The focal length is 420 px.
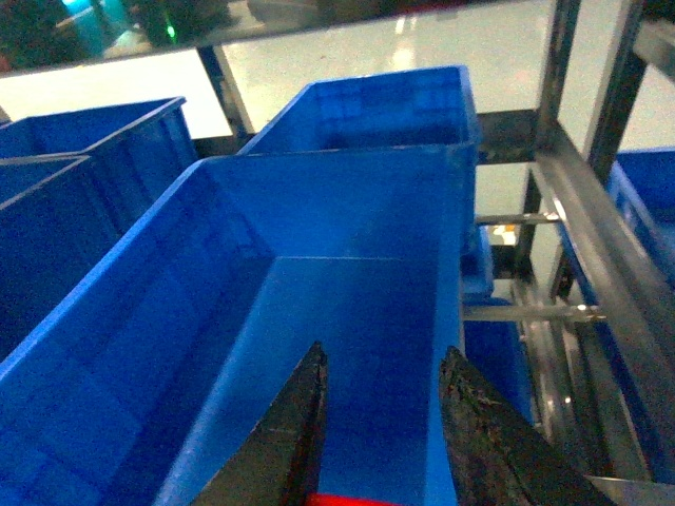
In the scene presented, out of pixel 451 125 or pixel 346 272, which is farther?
pixel 451 125

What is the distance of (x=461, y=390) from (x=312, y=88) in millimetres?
891

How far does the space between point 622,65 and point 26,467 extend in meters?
0.94

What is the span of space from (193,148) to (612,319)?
3.031 feet

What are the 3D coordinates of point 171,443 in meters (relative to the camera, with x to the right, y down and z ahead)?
(-0.172, 0.181, 0.419)

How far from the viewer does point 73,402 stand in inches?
13.85

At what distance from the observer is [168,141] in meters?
0.93

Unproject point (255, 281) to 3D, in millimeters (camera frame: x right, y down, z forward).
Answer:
(-123, 27, 586)

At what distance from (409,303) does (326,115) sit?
55.7 centimetres

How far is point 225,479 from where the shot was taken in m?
0.06

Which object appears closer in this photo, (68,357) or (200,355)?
(68,357)

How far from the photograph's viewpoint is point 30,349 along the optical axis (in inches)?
12.55

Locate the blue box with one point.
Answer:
(158,349)

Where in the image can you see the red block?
(353, 498)

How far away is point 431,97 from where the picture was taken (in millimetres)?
864

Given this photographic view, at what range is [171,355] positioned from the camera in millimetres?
474

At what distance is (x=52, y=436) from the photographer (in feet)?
1.10

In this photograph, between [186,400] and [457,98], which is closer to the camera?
[186,400]

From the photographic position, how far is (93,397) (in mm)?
372
